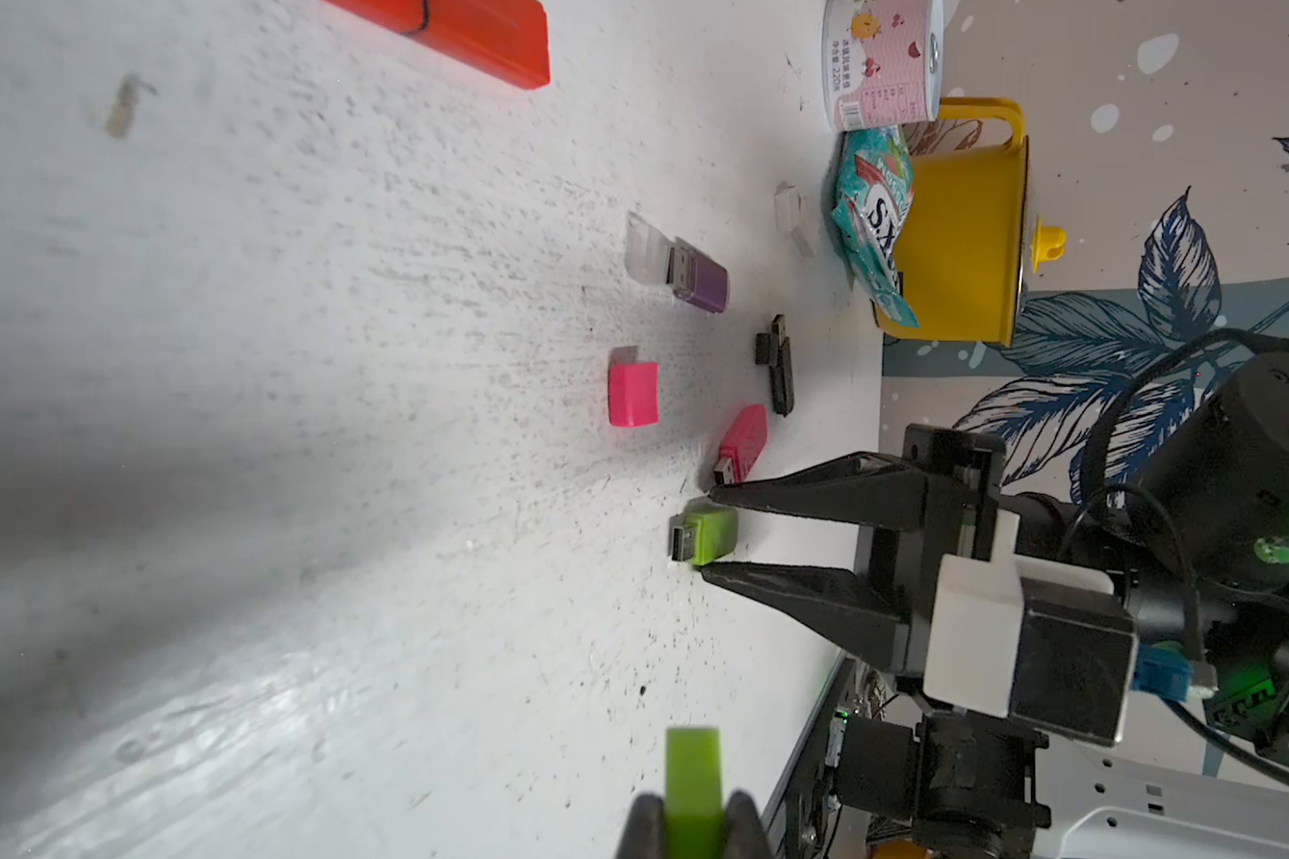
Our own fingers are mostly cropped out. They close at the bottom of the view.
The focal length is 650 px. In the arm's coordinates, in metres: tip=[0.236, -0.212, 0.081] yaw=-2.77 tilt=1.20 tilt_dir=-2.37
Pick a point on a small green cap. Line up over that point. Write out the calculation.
Small green cap: pixel (690, 839)
Spot straight below the gripper: (356, 728)
Error right in the picture ~ -0.008 m, after correcting for the viewing angle (in raw pixels, the point is right of the landing spot)
Error up in the picture ~ 0.002 m
Picture right, in the arm's axes = (cos(yaw), sin(yaw)) = (cos(-2.77), sin(-2.77)) = (-0.932, -0.363)
Picture up, in the arm's axes = (-sin(yaw), cos(yaw)) = (0.363, -0.932)
Move = error right * picture right + error up * picture up = -0.008 * (-0.932, -0.363) + 0.002 * (0.363, -0.932) = (0.008, 0.001) m
Goal = tip + move = (0.236, -0.212) + (0.008, 0.001) = (0.244, -0.211) m
Length of the move = sqrt(0.008**2 + 0.001**2) = 0.008 m
Lined up before the move (within 0.02 m)? 0.008 < 0.02, so yes
